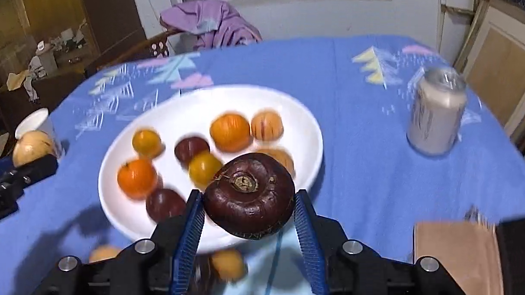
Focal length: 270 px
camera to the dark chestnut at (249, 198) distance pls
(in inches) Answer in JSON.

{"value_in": 4.6}

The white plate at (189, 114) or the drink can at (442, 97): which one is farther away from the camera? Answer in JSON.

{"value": "white plate"}

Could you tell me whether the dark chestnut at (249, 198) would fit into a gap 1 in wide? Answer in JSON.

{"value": false}

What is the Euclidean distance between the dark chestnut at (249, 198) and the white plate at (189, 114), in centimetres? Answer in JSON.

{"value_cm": 28.3}

